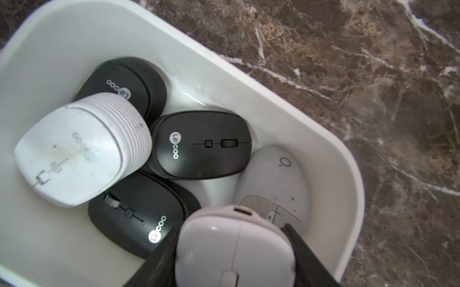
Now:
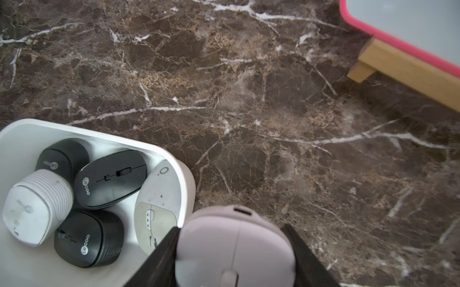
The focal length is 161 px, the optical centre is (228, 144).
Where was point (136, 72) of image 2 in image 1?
[255, 10]
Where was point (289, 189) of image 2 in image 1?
[391, 224]
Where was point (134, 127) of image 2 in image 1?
hidden
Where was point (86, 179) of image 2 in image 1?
[177, 134]
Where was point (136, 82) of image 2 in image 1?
[251, 24]
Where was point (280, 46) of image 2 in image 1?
[425, 67]
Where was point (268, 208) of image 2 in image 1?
[366, 238]
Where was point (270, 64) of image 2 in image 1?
[410, 82]
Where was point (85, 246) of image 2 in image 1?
[157, 231]
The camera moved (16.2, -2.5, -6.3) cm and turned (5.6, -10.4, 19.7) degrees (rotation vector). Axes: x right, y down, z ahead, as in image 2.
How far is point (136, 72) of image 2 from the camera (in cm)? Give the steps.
In image 1: (255, 10)
Lens distortion: small, but non-square pixels can throw off triangulation
Depth ≈ 25.4 cm
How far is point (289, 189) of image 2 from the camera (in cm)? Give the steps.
In image 1: (391, 224)
Lens distortion: small
Corrected for the turn = (391, 224) rotated by (-5.6, 10.4, -19.7) degrees = (504, 183)
Shift in x = 504 - 289 = 215 px
Pixels from centre = 504 - 228 = 276 px
Depth = (focal length * move right - pixels from centre * move ahead) / shift = (161 * 16.2 - 276 * (-6.3)) / 215 = (2608.2 - (-1738.8)) / 215 = 4347 / 215 = 20.2 cm
